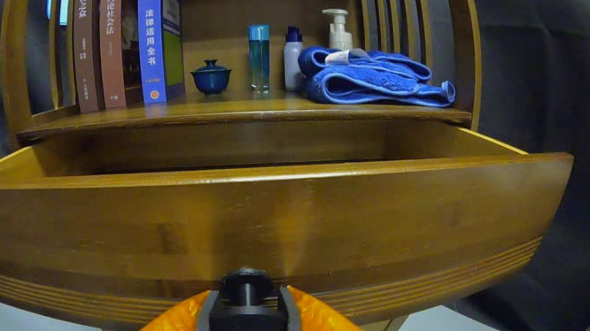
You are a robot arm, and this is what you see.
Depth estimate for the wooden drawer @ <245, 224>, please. Depth: 13.2 centimetres.
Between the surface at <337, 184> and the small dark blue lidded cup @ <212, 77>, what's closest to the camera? The surface at <337, 184>, it seems.
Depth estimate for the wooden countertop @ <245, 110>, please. I'd estimate 26.5 centimetres.
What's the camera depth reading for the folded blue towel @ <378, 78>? The folded blue towel @ <378, 78> sits about 30.1 centimetres away.
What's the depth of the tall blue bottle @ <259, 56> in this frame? Somewhere near 46.5 centimetres.
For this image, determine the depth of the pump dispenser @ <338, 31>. Depth: 47.2 centimetres.
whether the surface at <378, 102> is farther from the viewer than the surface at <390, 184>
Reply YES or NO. YES
